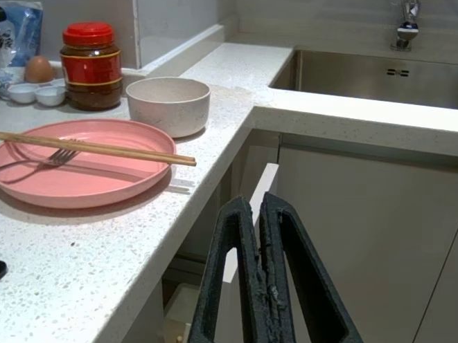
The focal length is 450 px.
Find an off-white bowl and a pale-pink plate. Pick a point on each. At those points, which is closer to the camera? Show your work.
Off-white bowl: at (172, 109), depth ≈ 56.6 cm
Pale-pink plate: at (98, 180), depth ≈ 48.4 cm
Depths: 48.4 < 56.6
Closer to the camera: pale-pink plate
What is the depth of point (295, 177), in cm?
81.1
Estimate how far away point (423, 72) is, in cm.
107.5
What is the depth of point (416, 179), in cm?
74.7
